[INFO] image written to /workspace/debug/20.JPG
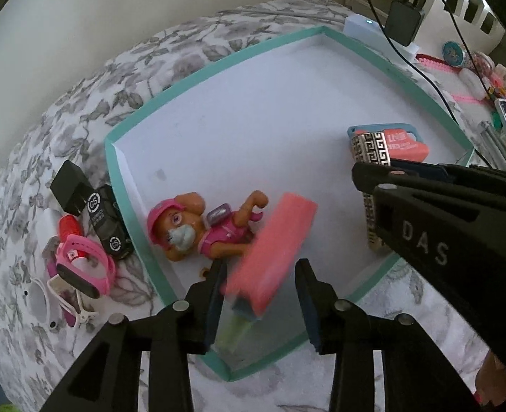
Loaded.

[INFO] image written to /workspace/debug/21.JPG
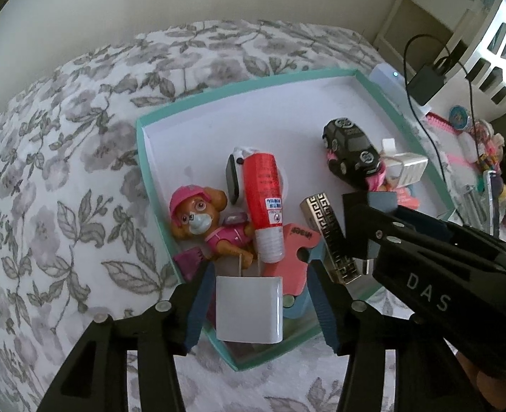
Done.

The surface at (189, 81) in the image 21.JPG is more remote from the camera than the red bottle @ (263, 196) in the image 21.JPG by 3.4 inches.
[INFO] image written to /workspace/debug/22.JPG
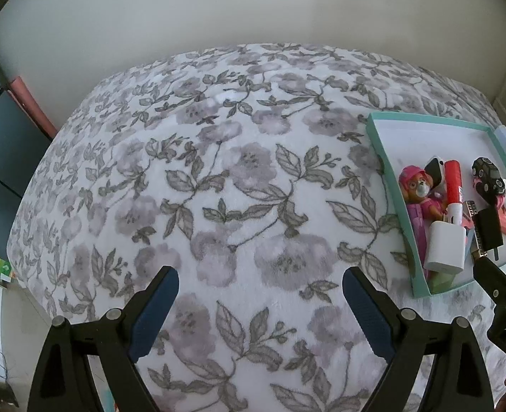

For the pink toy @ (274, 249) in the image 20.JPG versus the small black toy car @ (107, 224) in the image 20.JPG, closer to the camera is the pink toy.
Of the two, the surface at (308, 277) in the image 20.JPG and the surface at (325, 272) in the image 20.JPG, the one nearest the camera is the surface at (308, 277) in the image 20.JPG.
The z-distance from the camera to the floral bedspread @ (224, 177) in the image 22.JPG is 10.2 inches.
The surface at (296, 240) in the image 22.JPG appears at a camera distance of 8.3 inches.
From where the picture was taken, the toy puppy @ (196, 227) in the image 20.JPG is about 5.2 inches away.
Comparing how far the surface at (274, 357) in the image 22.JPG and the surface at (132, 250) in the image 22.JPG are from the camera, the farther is the surface at (132, 250) in the image 22.JPG.
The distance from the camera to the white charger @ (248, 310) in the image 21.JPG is 4.6 inches.
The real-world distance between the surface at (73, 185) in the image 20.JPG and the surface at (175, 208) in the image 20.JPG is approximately 5.5 inches.
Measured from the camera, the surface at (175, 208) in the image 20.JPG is 5.2 inches away.
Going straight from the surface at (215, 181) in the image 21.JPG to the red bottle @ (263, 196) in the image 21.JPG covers 2.6 inches.
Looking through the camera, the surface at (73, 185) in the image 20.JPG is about 6.5 inches away.
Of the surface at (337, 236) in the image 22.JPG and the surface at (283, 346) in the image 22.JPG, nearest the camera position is the surface at (283, 346) in the image 22.JPG.
